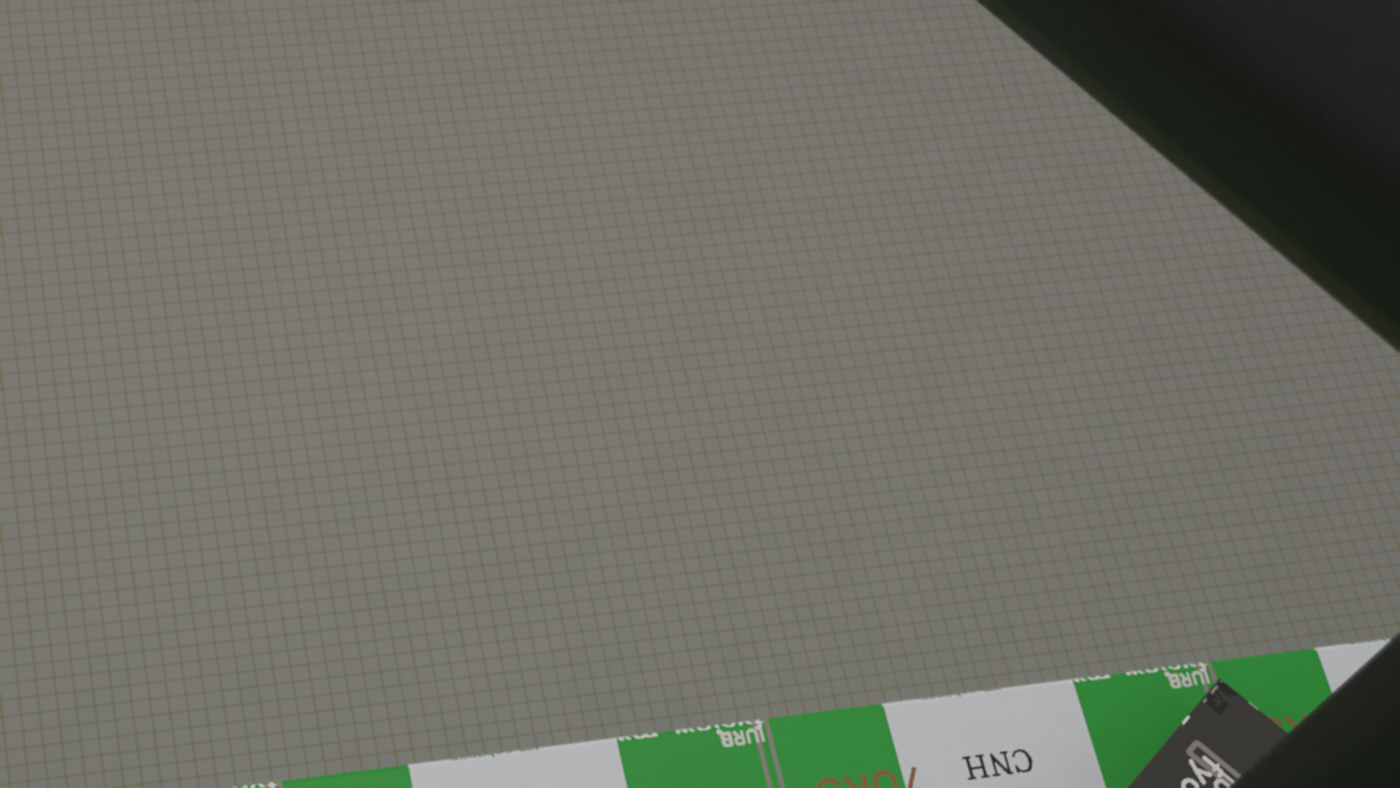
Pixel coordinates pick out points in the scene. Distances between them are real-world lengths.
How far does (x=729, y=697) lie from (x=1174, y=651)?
1.071 ft

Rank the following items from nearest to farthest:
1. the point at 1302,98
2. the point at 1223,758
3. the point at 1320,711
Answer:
the point at 1302,98
the point at 1320,711
the point at 1223,758

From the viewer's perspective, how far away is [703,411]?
2025 millimetres

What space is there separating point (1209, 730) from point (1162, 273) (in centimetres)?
131.3

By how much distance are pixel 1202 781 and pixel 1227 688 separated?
0.114ft

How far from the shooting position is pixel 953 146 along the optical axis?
7.202 ft

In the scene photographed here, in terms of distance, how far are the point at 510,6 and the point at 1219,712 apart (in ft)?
4.57

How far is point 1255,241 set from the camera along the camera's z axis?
2201 millimetres

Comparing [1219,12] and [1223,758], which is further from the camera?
[1223,758]

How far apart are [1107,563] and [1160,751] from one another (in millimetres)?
1153

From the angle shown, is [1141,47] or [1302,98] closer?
[1302,98]

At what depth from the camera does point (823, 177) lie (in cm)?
215.6

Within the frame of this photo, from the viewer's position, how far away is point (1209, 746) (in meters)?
0.88

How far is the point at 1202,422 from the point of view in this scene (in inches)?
82.73

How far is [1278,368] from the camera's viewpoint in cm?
214.1

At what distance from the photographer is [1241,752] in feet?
2.90

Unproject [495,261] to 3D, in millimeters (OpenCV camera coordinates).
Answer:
(-149, -97, 2060)

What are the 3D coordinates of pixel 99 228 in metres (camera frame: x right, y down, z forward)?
(-0.428, -0.118, 2.012)

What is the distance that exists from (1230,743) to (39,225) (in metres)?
1.31

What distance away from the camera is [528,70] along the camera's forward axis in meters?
2.16

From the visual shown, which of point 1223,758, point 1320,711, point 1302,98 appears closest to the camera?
point 1302,98

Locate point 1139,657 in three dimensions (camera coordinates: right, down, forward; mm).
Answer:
(309, 185, 1985)

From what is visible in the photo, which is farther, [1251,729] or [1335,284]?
[1251,729]
